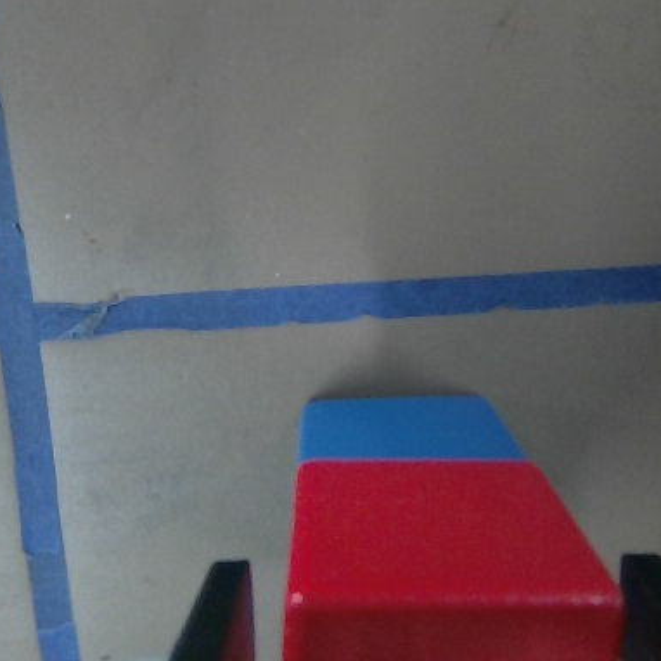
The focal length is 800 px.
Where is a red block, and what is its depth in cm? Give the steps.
Location: (449, 594)
Opposite edges: (289, 589), (616, 589)
Size in the image = 616 - 289 = 327 px
Physical size ≈ 5.2 cm
Depth = focal length · physical size / size in the image = 800 · 5.2 / 327 = 12.7 cm
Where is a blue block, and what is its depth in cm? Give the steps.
Location: (417, 426)
Opposite edges: (301, 430), (504, 427)
Size in the image = √((504 - 301)² + (430 - 427)²) = 203 px
Physical size ≈ 4.8 cm
Depth = focal length · physical size / size in the image = 800 · 4.8 / 203 = 18.9 cm
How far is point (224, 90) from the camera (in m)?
0.19
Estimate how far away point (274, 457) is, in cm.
21.2
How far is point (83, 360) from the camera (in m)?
0.20
